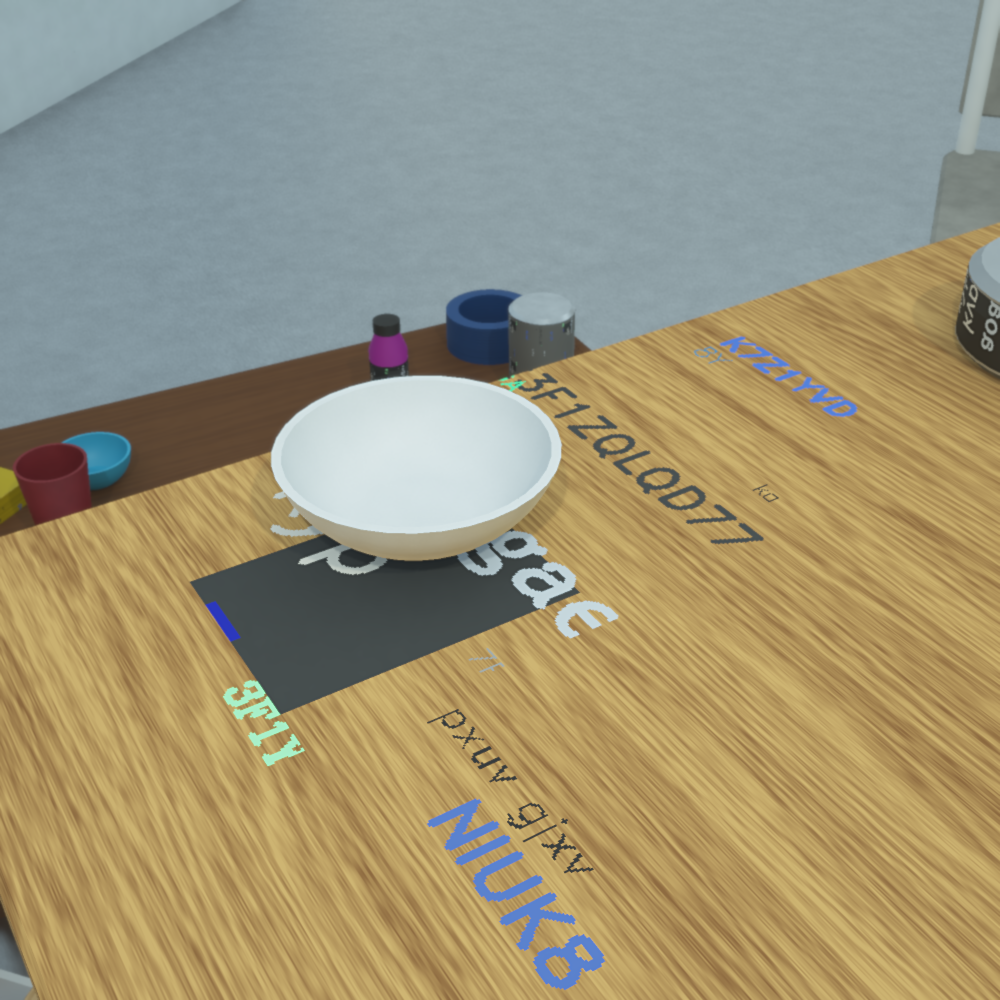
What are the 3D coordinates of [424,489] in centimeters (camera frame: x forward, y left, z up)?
(43.8, 2.5, 0.3)

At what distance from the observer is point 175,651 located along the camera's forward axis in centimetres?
37.9

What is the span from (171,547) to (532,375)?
6.21 inches

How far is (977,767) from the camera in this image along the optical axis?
1.116 ft

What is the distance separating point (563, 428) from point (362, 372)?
1.130 m

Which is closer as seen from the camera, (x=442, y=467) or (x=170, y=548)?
(x=170, y=548)

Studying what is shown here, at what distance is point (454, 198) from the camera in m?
3.098

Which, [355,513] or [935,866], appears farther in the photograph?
[355,513]

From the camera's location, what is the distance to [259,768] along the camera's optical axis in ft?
1.122

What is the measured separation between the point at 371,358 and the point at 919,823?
46.53 inches

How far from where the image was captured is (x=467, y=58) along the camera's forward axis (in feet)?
13.060

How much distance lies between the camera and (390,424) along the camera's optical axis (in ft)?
1.481

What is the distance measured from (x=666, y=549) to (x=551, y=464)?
0.046 metres

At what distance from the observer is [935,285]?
1.860 ft

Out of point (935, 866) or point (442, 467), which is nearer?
point (935, 866)

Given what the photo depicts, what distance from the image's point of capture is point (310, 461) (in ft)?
1.414

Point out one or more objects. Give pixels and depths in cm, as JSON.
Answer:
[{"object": "bowl", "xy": [416, 464], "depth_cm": 44.9}]

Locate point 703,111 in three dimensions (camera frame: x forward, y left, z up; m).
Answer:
(3.576, -0.546, 1.042)
